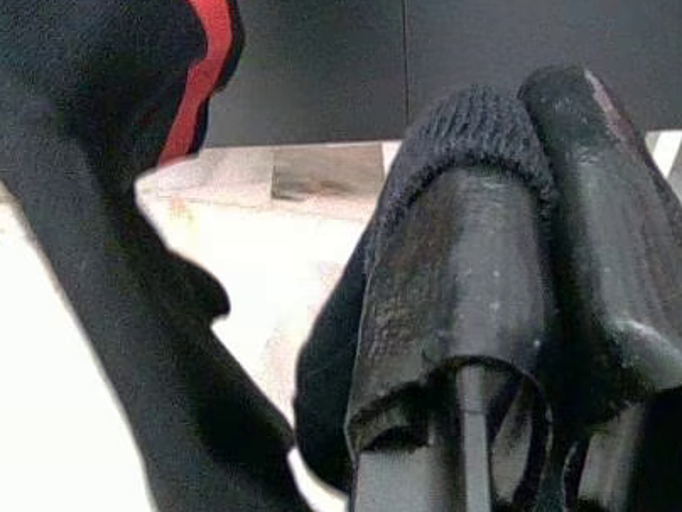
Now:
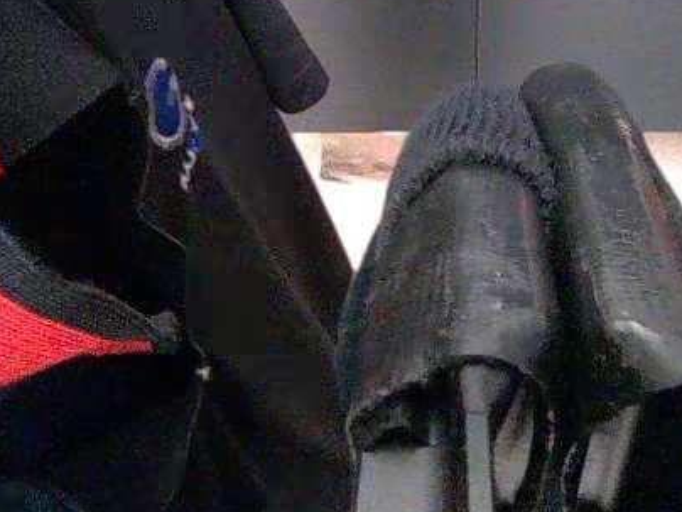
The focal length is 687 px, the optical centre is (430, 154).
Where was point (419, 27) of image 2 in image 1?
[355, 47]
